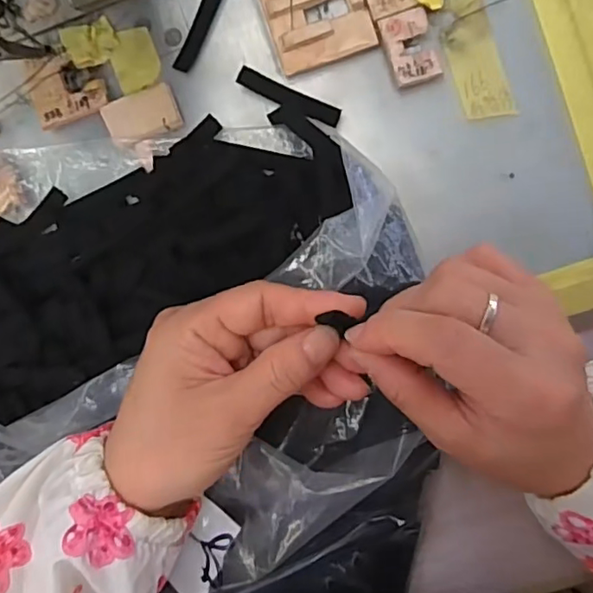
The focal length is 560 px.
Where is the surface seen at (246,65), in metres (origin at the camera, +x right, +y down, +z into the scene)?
(-0.025, -0.116, 0.283)

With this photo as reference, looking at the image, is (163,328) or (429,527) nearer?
(163,328)

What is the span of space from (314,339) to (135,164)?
0.138 meters

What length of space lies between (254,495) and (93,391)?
0.290ft

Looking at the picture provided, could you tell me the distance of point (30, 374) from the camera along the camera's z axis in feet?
0.891

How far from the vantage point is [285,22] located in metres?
0.280

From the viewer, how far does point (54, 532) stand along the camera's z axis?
20.9 cm

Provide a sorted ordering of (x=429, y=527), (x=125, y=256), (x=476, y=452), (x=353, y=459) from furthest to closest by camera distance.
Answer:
(x=429, y=527)
(x=125, y=256)
(x=353, y=459)
(x=476, y=452)

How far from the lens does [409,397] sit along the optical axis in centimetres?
21.0

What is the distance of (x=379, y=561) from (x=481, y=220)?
7.12 inches

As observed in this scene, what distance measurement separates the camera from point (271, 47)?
28.4cm

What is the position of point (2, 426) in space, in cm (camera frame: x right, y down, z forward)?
(-14.5, 6.4, 27.7)

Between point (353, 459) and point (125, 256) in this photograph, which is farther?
point (125, 256)

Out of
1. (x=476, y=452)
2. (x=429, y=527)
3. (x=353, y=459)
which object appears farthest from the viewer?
(x=429, y=527)

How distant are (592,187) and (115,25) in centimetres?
25.5

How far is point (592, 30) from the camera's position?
27.0 cm

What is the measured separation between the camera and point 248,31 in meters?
0.285

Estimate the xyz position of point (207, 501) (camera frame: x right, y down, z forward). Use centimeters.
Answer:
(-4.2, 9.7, 26.5)

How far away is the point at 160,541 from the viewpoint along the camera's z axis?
225mm

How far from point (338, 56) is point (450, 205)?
0.093 m

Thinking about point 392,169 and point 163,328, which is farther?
point 392,169

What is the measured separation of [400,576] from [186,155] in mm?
244

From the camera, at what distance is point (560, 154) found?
0.276 metres
